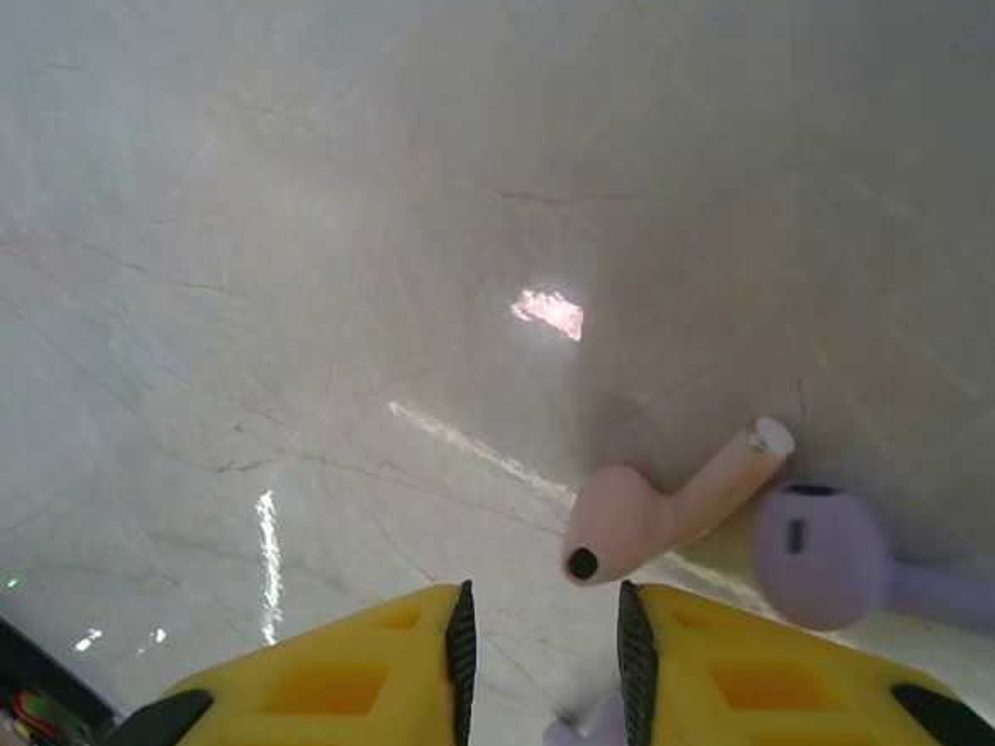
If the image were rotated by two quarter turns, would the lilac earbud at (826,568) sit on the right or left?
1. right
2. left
2
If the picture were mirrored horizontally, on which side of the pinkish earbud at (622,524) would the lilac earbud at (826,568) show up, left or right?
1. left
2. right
1
